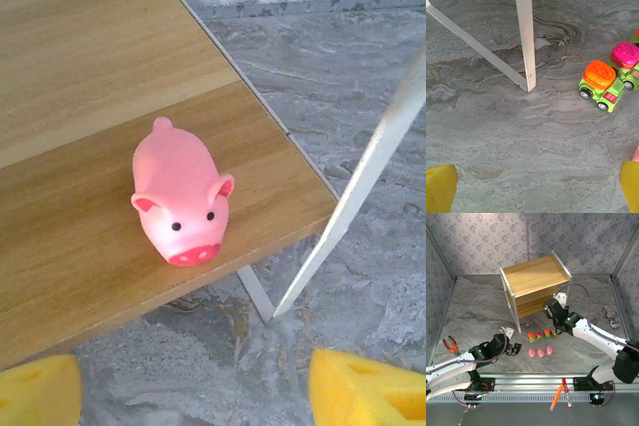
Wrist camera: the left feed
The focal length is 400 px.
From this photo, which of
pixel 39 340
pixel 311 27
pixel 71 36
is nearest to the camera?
pixel 39 340

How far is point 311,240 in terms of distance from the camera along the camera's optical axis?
12.68 inches

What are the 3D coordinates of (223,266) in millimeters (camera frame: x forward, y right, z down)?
(139, 4, 19)

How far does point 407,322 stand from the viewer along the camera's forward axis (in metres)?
0.293

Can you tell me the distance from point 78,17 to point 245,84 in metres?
0.100

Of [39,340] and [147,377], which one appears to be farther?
[147,377]

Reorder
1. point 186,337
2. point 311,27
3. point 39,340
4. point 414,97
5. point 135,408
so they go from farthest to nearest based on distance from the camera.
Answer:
point 311,27, point 186,337, point 135,408, point 39,340, point 414,97

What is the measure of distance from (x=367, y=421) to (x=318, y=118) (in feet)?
1.172

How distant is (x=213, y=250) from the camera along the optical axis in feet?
0.438

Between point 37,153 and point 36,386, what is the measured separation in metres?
0.114

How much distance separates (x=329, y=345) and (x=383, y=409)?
23.4 centimetres

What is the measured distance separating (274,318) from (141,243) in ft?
0.530

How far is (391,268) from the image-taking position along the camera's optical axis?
1.032ft

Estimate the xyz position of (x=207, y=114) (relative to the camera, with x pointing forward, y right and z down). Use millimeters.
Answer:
(173, -3, -43)

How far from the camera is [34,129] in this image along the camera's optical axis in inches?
6.60

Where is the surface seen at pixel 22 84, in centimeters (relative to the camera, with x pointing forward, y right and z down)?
(18.2, -9.0, -6.1)

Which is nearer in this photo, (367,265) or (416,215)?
(367,265)

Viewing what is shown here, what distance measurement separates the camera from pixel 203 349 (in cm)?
27.9

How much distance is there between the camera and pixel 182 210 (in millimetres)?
125

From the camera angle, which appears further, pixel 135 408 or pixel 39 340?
pixel 135 408

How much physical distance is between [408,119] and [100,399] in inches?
9.92

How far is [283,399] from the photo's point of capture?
265 millimetres

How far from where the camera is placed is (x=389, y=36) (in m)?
0.454
